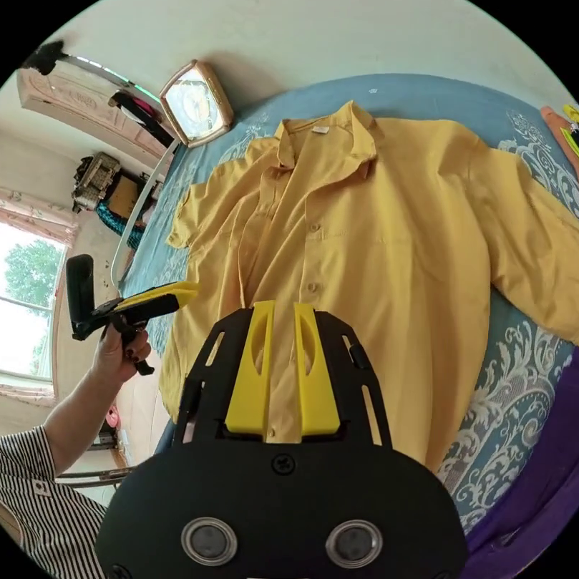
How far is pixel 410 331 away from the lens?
8.43 inches

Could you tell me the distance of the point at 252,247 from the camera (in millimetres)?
391

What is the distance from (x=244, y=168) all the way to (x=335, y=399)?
2.011 feet

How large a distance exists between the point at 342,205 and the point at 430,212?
146mm

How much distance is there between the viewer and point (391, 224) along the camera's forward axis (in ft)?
0.907

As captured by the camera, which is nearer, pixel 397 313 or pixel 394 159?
pixel 397 313

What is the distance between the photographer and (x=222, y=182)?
56.5cm

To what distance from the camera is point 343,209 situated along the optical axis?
1.071 feet

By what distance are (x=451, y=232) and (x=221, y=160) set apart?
0.760m

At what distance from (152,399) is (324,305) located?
2.218 meters

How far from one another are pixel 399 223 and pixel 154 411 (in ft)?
7.807

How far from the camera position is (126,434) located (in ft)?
6.179

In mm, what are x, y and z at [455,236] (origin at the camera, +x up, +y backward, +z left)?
(80, -219, -230)

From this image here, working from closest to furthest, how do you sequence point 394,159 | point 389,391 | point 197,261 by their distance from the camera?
point 389,391
point 394,159
point 197,261

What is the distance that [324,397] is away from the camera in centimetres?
6.5

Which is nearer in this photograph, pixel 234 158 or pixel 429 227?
pixel 429 227

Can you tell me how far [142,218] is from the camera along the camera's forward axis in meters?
1.874

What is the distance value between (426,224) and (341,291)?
0.549 feet

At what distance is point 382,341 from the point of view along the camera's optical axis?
23.8 cm

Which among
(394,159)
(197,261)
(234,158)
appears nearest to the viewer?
(394,159)

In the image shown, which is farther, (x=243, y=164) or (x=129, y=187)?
(x=129, y=187)

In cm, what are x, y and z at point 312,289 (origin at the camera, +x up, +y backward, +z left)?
(0.0, -31.6, -3.6)

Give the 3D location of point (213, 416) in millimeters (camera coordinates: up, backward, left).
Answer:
(-42, -56, 26)
